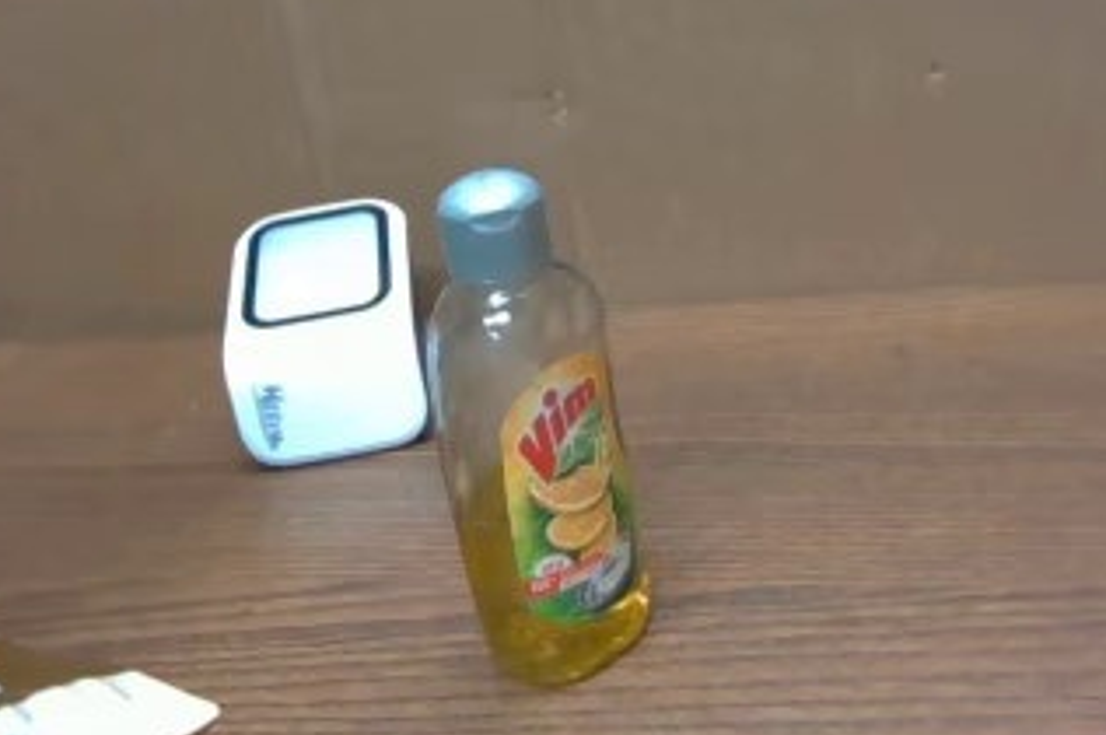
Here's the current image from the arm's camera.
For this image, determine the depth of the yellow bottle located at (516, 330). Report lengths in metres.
About 0.330m

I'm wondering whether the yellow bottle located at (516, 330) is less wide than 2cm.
No

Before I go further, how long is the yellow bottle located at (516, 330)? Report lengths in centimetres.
About 16.5cm

